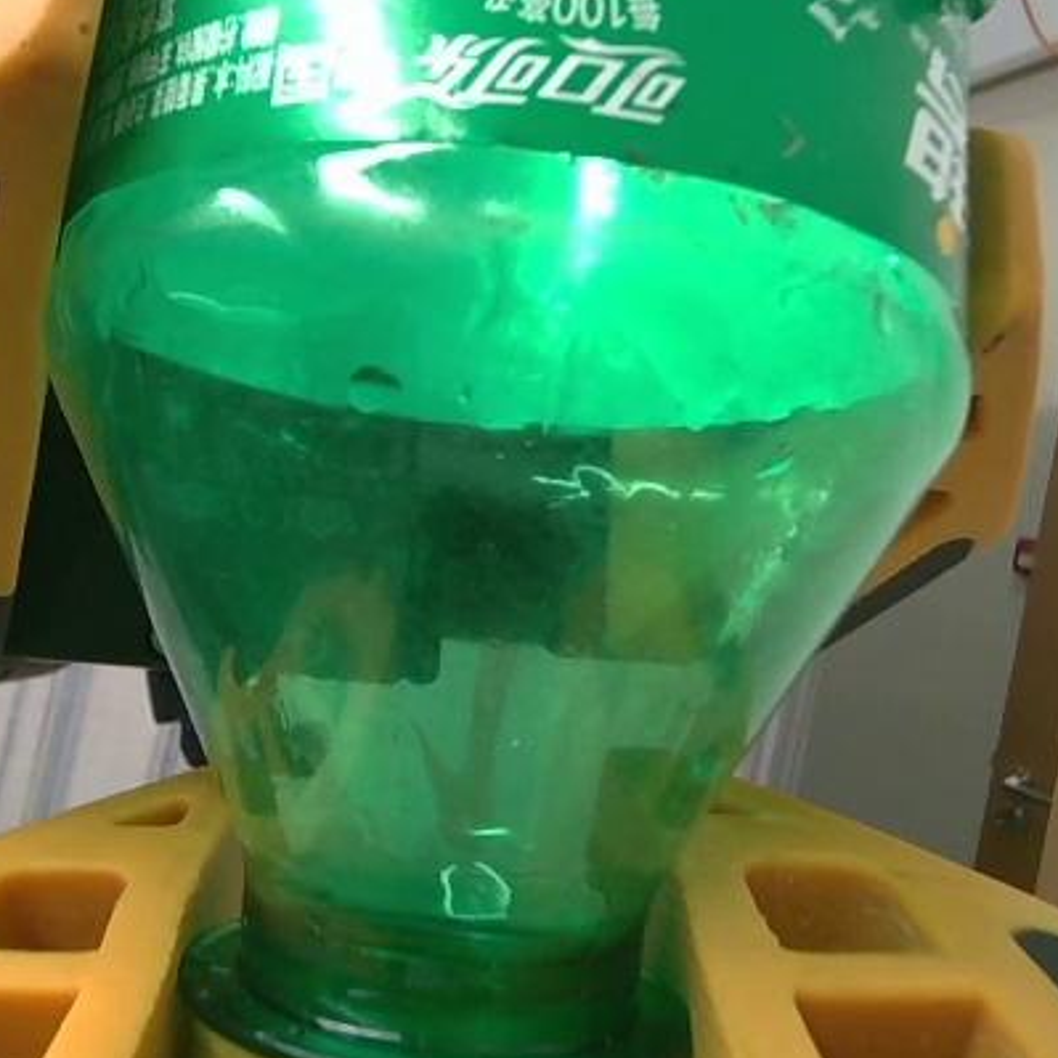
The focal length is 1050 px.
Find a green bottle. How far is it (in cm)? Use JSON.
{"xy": [513, 364], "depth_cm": 5.0}
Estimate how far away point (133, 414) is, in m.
0.057
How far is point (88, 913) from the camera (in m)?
0.070
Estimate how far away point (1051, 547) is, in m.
2.047
